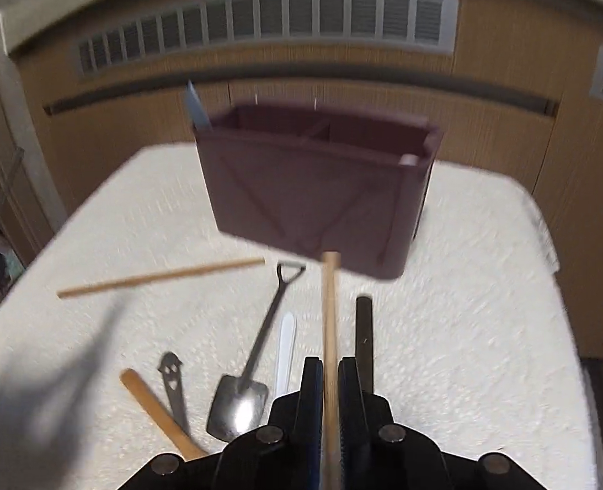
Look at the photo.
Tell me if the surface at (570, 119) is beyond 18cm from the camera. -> Yes.
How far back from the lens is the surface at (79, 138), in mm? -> I'd estimate 540mm.
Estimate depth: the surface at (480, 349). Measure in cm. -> Roughly 20cm from the viewpoint.
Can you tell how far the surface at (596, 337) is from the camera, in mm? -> It's about 528mm away.
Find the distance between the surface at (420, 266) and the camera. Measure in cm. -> Looks like 27cm.
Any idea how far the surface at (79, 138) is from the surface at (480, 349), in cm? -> They're about 71cm apart.
